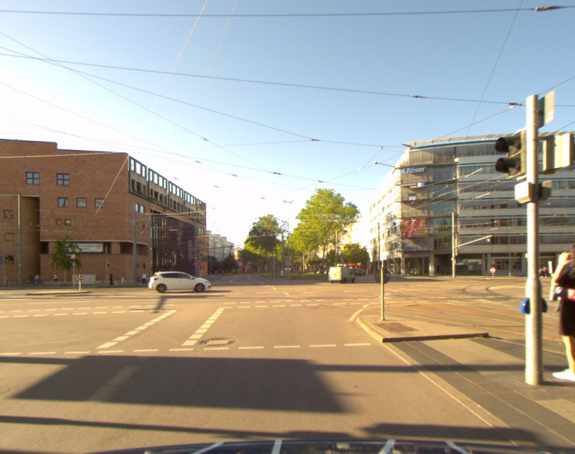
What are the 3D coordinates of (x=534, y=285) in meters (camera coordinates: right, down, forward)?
(2.89, 0.70, 3.91)

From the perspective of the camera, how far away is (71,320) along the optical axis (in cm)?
1122

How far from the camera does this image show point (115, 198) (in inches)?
2036

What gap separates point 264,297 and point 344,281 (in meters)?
19.3

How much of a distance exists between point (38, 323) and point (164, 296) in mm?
9186

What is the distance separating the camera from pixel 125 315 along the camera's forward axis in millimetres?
12362

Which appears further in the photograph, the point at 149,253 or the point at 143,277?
the point at 149,253

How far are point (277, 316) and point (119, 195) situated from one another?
48714 mm

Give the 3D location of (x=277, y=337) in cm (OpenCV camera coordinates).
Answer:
(-24, 271, 788)

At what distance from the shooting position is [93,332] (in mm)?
8979

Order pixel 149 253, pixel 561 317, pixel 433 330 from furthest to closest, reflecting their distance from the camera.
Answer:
pixel 149 253
pixel 433 330
pixel 561 317

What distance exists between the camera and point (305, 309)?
13077 millimetres

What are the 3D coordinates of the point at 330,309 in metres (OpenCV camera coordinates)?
(1.72, 3.28, 12.94)

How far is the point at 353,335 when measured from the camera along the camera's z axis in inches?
307

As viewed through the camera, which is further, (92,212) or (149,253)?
(149,253)

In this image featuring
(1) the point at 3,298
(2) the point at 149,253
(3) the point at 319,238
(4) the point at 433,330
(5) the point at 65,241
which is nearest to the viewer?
(4) the point at 433,330

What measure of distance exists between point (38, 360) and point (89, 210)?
168 ft

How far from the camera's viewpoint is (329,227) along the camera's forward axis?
70.8 meters

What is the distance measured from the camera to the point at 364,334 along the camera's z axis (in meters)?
7.75

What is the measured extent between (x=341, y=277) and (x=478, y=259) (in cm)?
4133

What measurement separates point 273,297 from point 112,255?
41478 millimetres

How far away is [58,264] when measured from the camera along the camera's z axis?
1921 inches

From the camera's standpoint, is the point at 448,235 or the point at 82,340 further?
the point at 448,235
